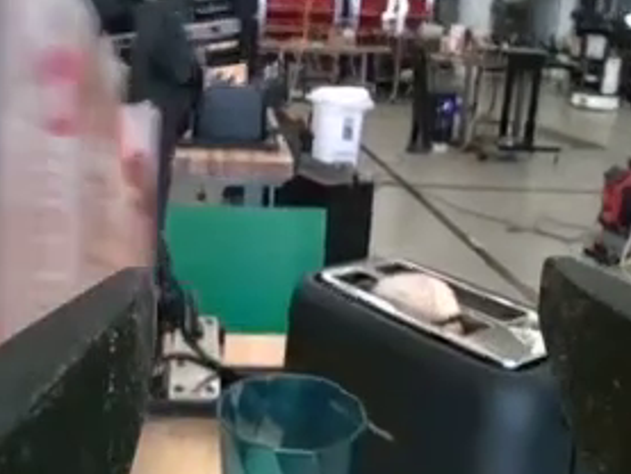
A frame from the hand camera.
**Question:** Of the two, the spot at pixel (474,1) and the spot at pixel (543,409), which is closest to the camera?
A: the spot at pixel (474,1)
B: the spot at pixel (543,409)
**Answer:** B

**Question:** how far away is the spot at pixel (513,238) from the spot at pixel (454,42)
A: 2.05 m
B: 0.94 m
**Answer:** A

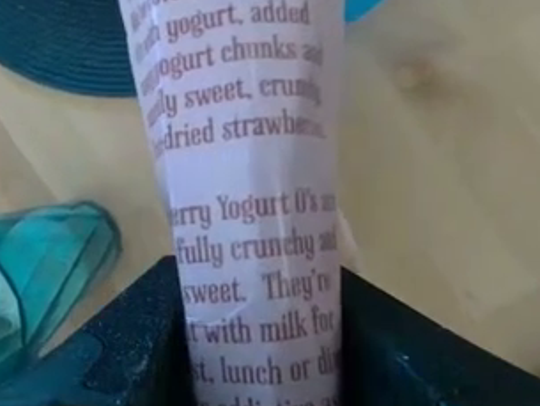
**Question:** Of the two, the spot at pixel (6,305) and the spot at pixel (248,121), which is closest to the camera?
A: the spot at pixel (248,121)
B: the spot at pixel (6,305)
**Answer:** A

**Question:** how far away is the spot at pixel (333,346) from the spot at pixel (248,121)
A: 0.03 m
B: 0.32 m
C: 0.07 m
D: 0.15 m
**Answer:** A

